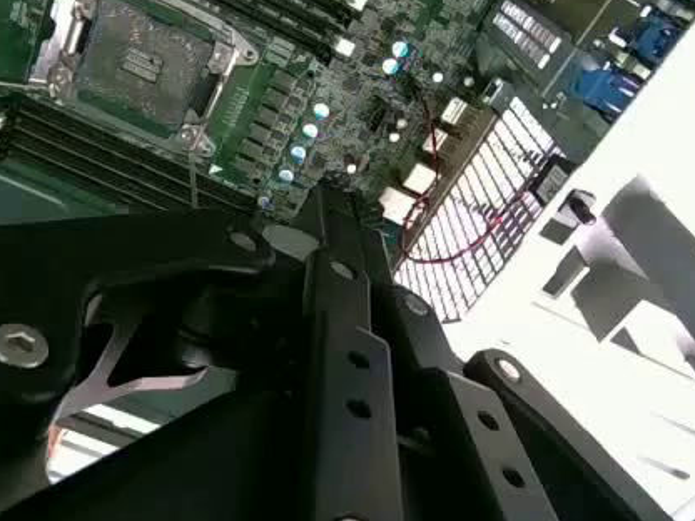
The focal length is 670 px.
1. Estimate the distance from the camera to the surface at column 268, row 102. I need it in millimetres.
344mm
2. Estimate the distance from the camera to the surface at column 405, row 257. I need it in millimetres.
347mm
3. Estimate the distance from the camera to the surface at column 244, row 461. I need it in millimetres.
76mm
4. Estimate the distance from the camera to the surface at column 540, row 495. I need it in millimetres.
84mm
